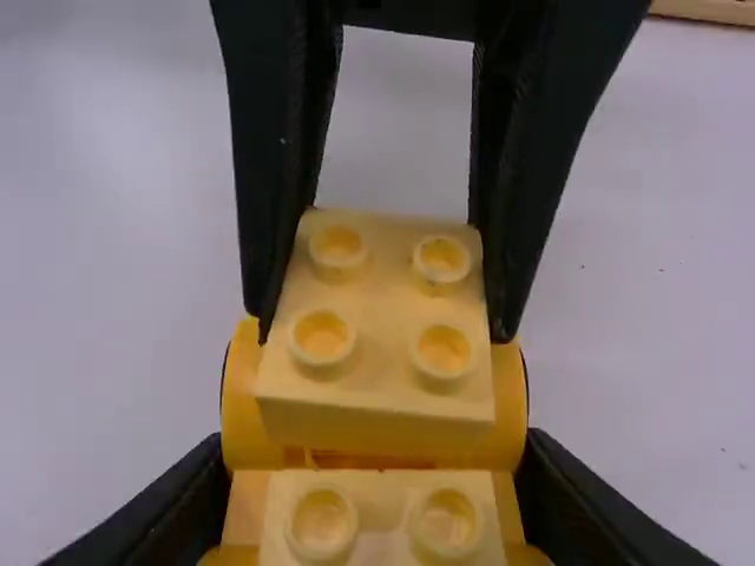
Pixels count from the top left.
Input: Looking from the camera, where would a wedge on the yellow wheeled block located at (x=250, y=448) stop it from drifting sideways into the studded yellow block located at (x=375, y=360), right or left?
Output: right
Input: If y coordinates were measured upward from the bottom edge of the photo, which of the yellow wheeled block located at (x=250, y=448) or the studded yellow block located at (x=375, y=360) would have the larger y?
Output: the studded yellow block
Input: With x increasing toward the image's left edge, which of the yellow wheeled block located at (x=250, y=448) or the studded yellow block located at (x=375, y=360) has the smaller x?
Output: the studded yellow block
